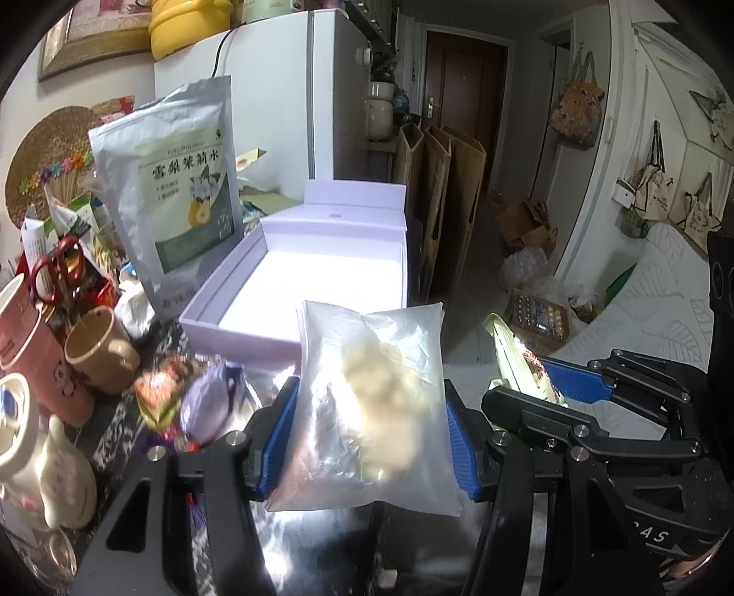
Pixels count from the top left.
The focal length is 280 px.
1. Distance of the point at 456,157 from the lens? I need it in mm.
Approx. 791 mm
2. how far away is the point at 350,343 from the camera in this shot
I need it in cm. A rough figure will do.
Approx. 11 cm
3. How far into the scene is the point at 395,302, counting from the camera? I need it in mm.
Approx. 349 mm
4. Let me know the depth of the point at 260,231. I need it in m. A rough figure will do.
Approx. 0.39 m
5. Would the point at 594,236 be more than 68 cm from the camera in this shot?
Yes
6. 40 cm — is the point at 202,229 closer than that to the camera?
Yes
